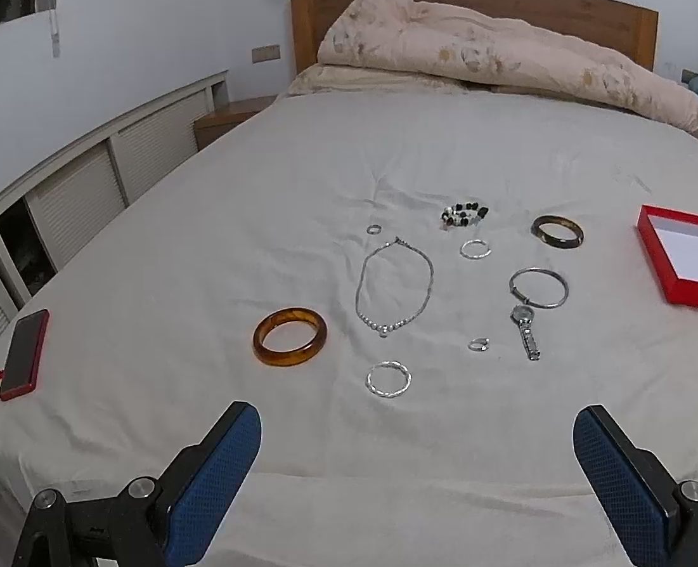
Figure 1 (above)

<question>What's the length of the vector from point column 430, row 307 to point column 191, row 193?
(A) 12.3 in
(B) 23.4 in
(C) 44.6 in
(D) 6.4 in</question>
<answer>B</answer>
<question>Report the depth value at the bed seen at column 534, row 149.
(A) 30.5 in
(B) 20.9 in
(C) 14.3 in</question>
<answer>A</answer>
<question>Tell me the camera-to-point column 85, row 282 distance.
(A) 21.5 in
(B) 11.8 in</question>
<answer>A</answer>
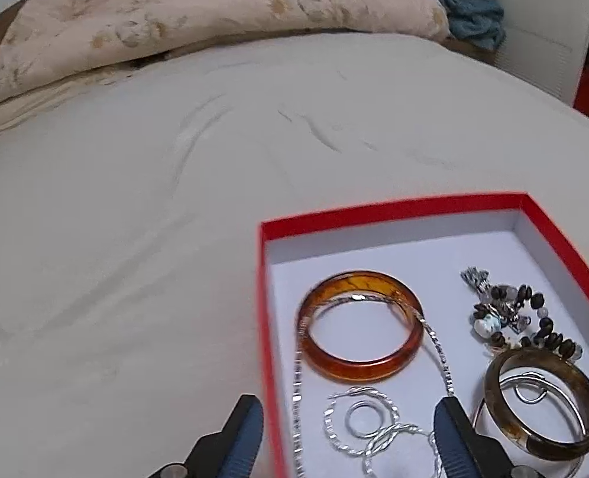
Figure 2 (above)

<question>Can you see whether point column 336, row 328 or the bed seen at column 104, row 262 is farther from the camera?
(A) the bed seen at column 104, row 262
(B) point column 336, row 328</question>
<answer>A</answer>
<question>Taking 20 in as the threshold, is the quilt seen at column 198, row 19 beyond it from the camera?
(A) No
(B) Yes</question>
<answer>B</answer>
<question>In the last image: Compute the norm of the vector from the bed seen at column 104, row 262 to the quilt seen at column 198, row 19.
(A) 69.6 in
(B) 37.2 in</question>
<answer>B</answer>
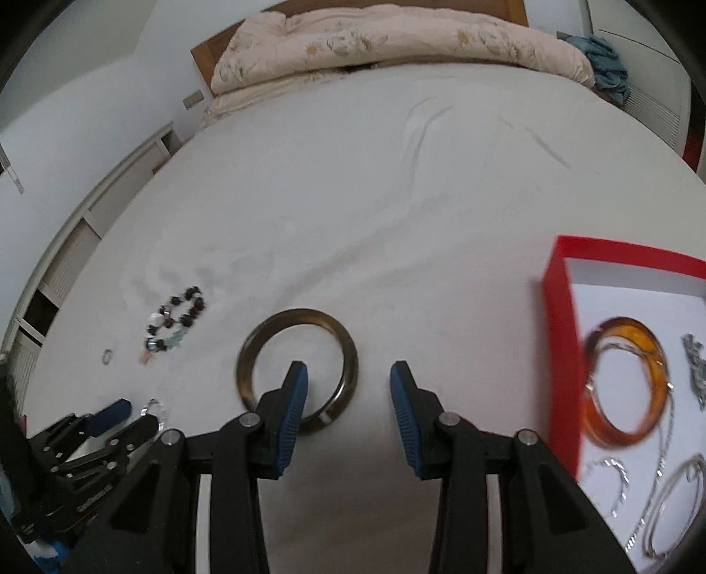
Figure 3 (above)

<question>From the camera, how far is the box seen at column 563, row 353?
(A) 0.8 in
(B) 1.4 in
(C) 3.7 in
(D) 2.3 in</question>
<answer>C</answer>
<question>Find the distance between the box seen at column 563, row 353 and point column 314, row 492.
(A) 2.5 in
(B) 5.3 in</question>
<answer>B</answer>
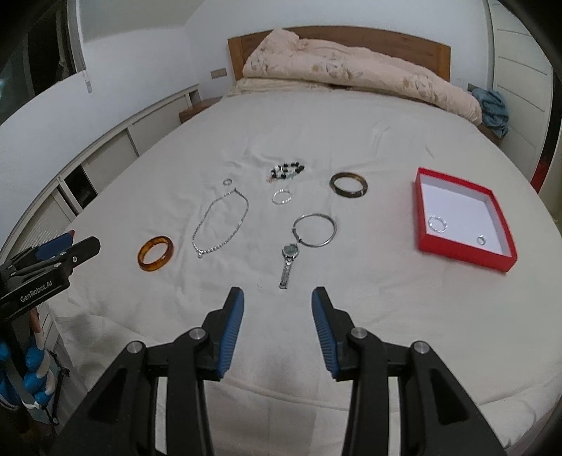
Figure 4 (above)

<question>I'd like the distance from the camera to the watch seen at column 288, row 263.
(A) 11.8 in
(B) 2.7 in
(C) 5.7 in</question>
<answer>A</answer>
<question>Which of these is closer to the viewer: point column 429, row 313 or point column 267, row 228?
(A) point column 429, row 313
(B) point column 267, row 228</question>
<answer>A</answer>
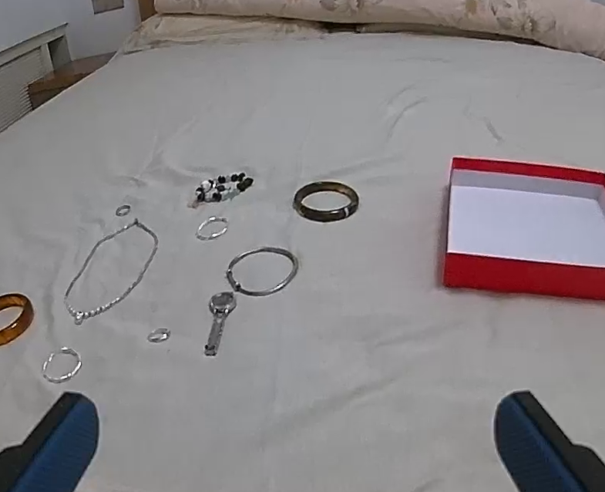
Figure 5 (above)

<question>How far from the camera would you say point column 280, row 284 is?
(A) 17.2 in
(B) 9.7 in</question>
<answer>A</answer>
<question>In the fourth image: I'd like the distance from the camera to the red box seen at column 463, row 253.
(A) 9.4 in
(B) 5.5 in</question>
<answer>A</answer>
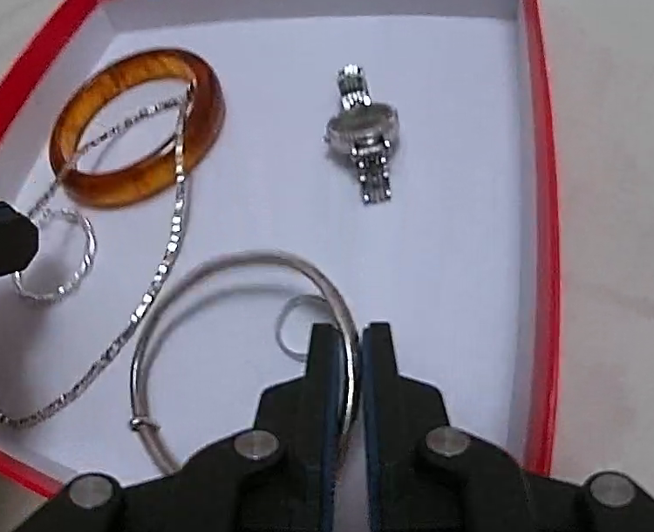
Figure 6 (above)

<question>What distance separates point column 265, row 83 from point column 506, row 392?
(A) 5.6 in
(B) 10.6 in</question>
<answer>A</answer>
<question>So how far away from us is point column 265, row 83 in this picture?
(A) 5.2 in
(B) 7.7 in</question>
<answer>B</answer>
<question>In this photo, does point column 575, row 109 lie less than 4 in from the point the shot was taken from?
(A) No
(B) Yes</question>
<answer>A</answer>
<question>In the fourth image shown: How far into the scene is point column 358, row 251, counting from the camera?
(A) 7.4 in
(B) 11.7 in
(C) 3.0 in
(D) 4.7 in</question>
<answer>B</answer>
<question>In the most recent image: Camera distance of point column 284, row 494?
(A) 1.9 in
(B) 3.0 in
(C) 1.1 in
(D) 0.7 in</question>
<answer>B</answer>
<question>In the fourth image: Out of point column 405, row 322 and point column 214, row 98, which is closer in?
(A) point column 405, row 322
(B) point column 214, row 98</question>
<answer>A</answer>
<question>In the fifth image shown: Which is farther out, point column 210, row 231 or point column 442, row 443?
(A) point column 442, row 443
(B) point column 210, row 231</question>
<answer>B</answer>
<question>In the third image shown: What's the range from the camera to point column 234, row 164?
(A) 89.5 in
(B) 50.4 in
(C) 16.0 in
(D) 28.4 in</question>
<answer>C</answer>
